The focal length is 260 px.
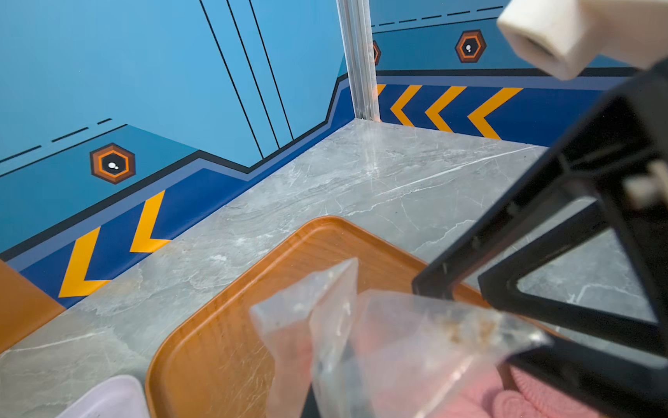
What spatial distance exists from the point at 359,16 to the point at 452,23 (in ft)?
0.569

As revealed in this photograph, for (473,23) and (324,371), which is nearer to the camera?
(324,371)

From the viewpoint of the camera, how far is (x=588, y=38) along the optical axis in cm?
8.9

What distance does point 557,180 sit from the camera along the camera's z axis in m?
0.060

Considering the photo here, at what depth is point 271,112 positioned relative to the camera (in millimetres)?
461

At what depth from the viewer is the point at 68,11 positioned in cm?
26.9

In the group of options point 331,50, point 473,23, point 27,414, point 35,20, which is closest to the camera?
point 27,414

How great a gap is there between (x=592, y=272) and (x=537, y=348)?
21.6cm

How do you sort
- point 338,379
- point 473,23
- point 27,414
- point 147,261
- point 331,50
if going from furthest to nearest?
point 331,50 > point 473,23 > point 147,261 > point 27,414 > point 338,379

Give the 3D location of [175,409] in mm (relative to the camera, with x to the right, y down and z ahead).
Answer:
(-119, 141, 202)

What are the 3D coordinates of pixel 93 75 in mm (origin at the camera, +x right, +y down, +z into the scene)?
(-271, -140, 296)

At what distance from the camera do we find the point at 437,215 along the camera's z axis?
0.974ft

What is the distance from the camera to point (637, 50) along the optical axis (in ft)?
0.296

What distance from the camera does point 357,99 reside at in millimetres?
584

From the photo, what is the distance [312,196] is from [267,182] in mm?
103

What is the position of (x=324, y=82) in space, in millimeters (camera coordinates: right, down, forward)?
(-18, -237, 521)

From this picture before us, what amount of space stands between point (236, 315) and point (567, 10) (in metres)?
0.287

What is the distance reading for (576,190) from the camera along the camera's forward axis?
59mm

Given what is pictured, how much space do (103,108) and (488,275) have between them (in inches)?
16.43

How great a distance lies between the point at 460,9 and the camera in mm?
390

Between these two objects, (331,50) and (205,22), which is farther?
(331,50)

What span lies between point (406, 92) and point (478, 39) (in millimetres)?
153

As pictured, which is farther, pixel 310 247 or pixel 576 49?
pixel 310 247
